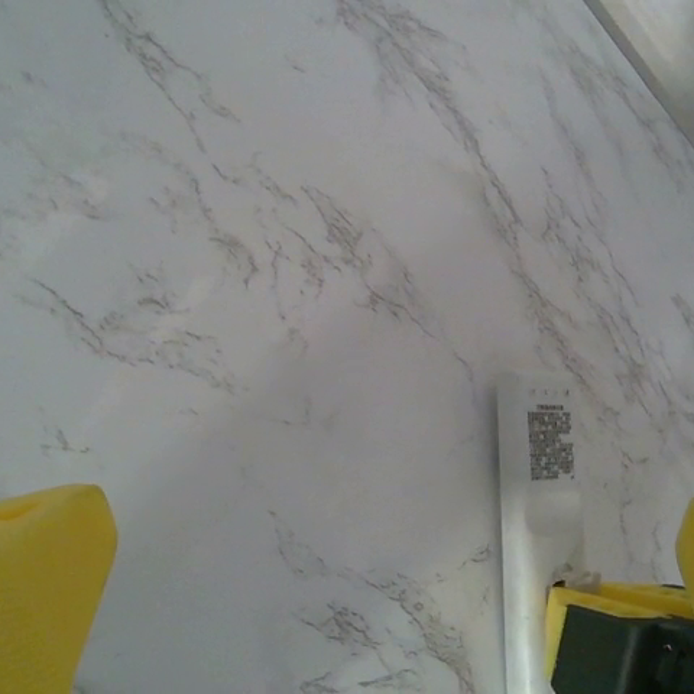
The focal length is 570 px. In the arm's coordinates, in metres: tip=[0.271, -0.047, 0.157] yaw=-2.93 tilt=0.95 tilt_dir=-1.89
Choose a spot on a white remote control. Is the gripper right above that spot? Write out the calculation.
White remote control: at (540, 492)
Spot straight below the gripper: (173, 505)
Offset right in the image ≈ 0.176 m
Offset up in the image ≈ 0.007 m
Image right, in the arm's axes = (cos(yaw), sin(yaw)) = (cos(-2.93), sin(-2.93)) = (-0.978, -0.210)
Image up, in the arm's axes = (-sin(yaw), cos(yaw)) = (0.210, -0.978)
Move = offset right × image right + offset up × image up = 0.176 × (-0.978, -0.210) + 0.007 × (0.210, -0.978) = (-0.171, -0.044) m
Goal = tip + move = (0.271, -0.047) + (-0.171, -0.044) = (0.100, -0.091) m
Distance to move = √((-0.171)² + (-0.044)²) = 0.177 m
Lined up (within 0.02 m)? 0.177 ≥ 0.02, so no
